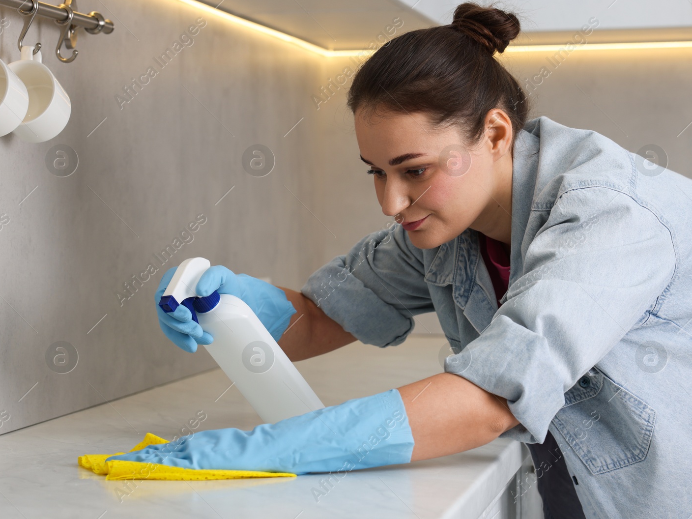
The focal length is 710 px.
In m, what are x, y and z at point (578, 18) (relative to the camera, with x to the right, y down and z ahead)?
(0.50, -0.52, 1.54)

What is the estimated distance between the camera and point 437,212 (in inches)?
35.6

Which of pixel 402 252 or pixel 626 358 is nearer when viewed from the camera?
pixel 626 358

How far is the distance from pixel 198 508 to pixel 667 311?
57cm

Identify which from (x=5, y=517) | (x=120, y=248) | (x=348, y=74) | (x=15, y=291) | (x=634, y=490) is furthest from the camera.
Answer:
(x=348, y=74)

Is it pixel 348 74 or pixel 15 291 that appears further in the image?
pixel 348 74

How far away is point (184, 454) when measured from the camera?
2.49ft

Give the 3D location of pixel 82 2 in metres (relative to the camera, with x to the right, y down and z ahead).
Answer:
(-0.39, -0.38, 1.06)

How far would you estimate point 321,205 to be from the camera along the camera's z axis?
1.91 meters

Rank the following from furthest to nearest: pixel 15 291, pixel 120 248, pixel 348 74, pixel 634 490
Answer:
pixel 348 74
pixel 120 248
pixel 15 291
pixel 634 490

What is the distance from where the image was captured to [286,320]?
112 cm

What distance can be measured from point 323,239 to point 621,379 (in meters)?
1.19

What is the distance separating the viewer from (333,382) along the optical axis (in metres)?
1.28

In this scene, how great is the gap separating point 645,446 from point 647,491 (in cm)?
5

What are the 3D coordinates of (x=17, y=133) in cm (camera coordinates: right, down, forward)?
(-42, -16, 92)

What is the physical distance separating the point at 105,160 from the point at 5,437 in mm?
435

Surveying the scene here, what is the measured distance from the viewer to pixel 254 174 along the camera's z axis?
1539 millimetres

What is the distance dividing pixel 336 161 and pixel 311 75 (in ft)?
0.76

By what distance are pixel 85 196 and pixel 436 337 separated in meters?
1.02

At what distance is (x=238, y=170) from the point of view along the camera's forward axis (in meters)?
1.48

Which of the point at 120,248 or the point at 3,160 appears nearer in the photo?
the point at 3,160

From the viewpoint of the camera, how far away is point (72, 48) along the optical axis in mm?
1033

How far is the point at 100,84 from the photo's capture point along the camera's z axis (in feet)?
3.62
